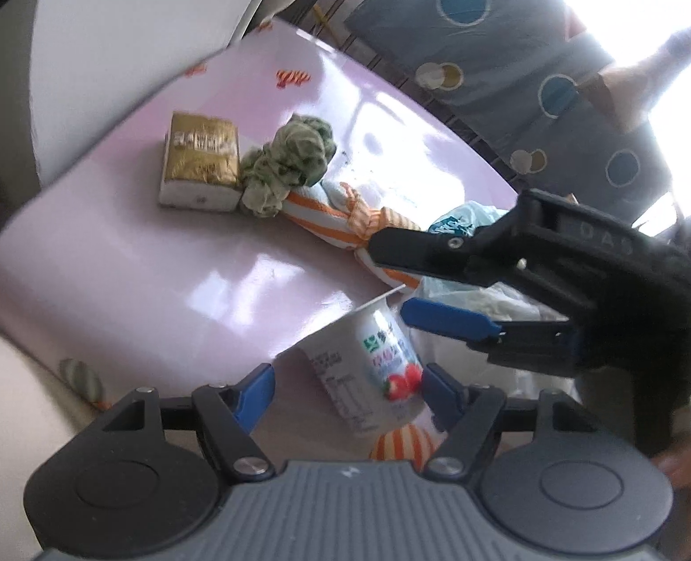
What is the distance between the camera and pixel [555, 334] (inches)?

Approx. 6.0 inches.

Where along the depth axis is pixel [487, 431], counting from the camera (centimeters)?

Approx. 6.9 centimeters.

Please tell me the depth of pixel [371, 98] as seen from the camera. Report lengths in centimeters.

Approx. 42.1 centimeters.

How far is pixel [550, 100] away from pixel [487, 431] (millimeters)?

Approx. 1526 millimeters.

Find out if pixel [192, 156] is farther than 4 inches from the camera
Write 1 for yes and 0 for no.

1

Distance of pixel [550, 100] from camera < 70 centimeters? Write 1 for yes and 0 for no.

0

